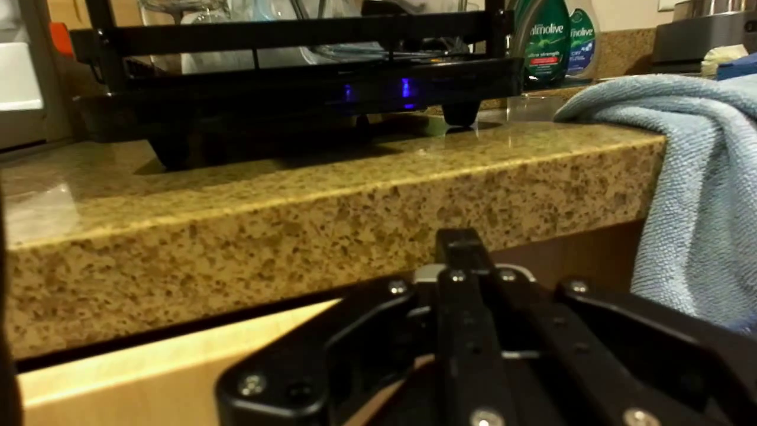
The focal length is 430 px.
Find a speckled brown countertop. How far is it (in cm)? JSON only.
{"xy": [266, 248], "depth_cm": 16.2}
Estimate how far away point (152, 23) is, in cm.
39.4
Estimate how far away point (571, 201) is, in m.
0.200
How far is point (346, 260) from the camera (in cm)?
17.3
